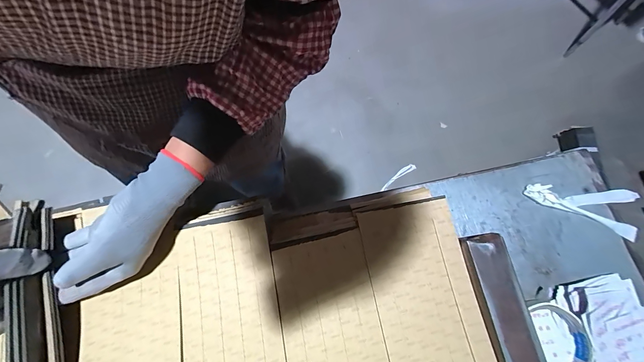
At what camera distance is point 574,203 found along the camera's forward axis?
15.28 inches

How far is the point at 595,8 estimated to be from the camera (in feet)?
4.720

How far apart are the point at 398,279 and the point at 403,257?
0.077 ft

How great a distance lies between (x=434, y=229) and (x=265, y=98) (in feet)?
0.758

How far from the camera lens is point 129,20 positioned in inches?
7.53

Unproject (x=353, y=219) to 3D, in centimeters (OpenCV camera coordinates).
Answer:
(3.8, 4.6, 34.7)

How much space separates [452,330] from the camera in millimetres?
292

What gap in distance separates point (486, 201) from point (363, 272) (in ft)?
0.688

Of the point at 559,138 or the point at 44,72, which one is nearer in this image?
the point at 44,72

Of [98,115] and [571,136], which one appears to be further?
[571,136]

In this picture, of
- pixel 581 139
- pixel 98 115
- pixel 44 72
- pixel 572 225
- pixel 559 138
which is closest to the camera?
pixel 44 72

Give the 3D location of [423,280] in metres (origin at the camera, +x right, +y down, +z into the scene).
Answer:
(0.109, 0.106, 0.307)

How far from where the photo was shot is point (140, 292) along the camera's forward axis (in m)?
0.306

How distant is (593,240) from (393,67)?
1.892 metres

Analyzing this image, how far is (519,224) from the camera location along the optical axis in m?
0.384

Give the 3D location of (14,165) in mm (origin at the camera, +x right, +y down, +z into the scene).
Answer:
(-1321, -68, 1243)

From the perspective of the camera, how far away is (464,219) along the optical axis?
384 mm

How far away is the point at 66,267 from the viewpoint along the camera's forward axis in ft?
0.797

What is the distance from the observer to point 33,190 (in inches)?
49.36

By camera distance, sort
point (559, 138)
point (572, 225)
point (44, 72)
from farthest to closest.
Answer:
1. point (559, 138)
2. point (572, 225)
3. point (44, 72)

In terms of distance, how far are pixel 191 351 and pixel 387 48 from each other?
2134 mm

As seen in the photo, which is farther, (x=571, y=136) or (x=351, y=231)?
(x=571, y=136)

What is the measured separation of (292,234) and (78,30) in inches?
10.00
